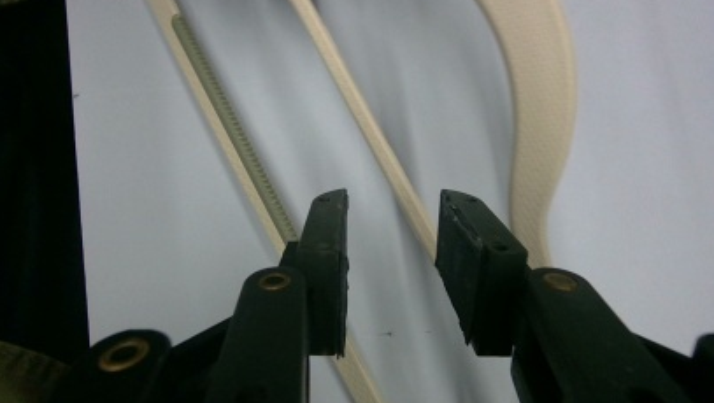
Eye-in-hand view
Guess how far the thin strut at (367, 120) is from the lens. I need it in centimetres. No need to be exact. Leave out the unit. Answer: 17
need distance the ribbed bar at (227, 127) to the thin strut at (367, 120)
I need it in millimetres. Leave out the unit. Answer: 61
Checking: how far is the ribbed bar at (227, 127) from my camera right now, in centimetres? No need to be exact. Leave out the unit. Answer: 17
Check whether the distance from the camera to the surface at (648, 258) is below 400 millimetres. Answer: Yes
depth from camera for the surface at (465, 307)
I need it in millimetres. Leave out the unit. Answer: 85
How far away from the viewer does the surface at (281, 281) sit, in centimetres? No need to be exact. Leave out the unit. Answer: 7
